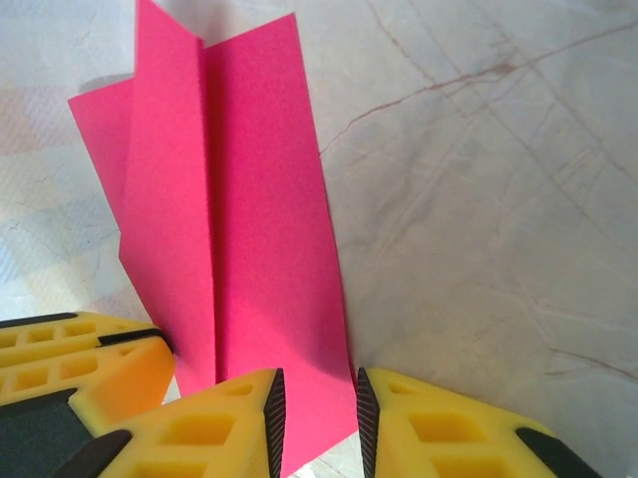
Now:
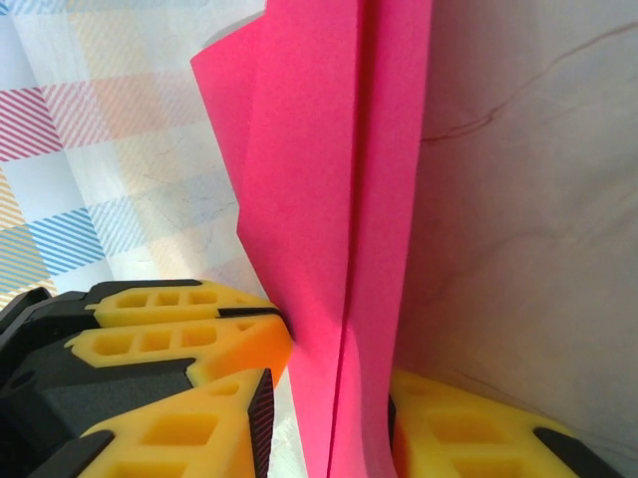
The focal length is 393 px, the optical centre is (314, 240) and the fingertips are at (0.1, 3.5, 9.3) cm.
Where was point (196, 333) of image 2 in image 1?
[76, 364]
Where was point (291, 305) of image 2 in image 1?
[173, 324]
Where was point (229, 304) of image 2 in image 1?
[109, 331]
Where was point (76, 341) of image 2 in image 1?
out of view
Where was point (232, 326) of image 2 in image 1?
[114, 352]
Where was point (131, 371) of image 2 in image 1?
[7, 411]
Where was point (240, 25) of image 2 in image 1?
[115, 80]
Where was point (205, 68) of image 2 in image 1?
[83, 111]
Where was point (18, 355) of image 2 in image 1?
out of view
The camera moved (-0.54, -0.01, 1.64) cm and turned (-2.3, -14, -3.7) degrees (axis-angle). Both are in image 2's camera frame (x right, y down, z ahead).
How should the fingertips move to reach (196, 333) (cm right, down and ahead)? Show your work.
Same point in image 1: (76, 364)
Lens distortion: small
With the camera's turn undone = (76, 364) rotated by (2.3, 14, 3.7) degrees = (188, 324)
Disparity in y = 324 - 333 = -9 px, too small to triangulate
Estimated depth ≈ 12.0 cm
Right of the camera = (x - centre x) × depth / focal length = (196 - 314) × 12.0 / 393 = -3.6 cm
Down from the camera = (y - centre y) × depth / focal length = (333 - 240) × 12.0 / 393 = 2.8 cm
Offset = (right, down, depth) - fingertips = (-3.6, 2.8, 12.0) - (0.1, 3.5, 9.3) = (-3.7, -0.7, 2.7) cm
Between the fingers? no
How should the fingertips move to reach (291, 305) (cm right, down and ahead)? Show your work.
Same point in image 1: (173, 324)
Lens distortion: too large to triangulate
Estimated depth ≈ 12.6 cm
Right of the camera = (x - centre x) × depth / focal length = (291 - 314) × 12.6 / 393 = -0.7 cm
Down from the camera = (y - centre y) × depth / focal length = (305 - 240) × 12.6 / 393 = 2.1 cm
Offset = (right, down, depth) - fingertips = (-0.7, 2.1, 12.6) - (0.1, 3.5, 9.3) = (-0.8, -1.4, 3.3) cm
Between the fingers? no
